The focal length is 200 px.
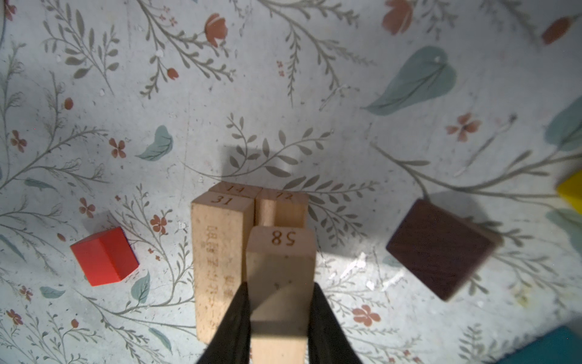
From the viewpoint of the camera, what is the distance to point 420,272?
0.297ft

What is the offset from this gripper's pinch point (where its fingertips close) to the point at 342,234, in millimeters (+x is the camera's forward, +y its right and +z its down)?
(13, 33, -23)

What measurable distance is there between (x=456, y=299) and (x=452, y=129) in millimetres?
80

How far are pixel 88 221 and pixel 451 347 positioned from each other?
9.42 inches

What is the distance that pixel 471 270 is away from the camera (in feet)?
0.255

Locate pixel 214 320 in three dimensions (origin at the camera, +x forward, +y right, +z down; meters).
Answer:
(0.102, -0.033, 0.067)

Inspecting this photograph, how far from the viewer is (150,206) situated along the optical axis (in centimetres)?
13.0

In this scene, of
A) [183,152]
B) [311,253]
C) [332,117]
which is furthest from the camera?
[183,152]

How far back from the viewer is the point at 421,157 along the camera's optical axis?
9.0cm

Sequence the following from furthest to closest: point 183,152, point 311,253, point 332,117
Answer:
point 183,152
point 332,117
point 311,253

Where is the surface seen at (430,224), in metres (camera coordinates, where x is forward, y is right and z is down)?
(0.089, 0.066, 0.019)

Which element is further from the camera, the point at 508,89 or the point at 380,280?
the point at 380,280

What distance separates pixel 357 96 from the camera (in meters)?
0.089

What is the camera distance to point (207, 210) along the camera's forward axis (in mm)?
86

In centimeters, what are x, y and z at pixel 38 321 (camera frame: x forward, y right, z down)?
(19.5, -23.3, 12.9)

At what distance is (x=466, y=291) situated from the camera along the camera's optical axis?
3.96 inches

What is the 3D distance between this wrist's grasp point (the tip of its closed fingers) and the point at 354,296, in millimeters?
49

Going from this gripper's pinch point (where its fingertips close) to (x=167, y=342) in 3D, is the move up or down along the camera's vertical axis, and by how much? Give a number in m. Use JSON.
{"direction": "down", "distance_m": 0.071}

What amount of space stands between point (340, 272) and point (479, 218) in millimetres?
68

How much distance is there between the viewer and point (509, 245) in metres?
0.091

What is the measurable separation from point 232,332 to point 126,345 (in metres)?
0.183

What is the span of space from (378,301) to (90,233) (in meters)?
0.198

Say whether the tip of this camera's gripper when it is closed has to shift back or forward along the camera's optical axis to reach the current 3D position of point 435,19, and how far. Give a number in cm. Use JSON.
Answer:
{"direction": "back", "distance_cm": 1.7}

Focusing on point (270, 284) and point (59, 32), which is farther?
point (59, 32)

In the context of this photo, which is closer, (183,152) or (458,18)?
(458,18)

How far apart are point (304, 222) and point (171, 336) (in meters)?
0.149

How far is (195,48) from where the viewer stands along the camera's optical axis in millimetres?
99
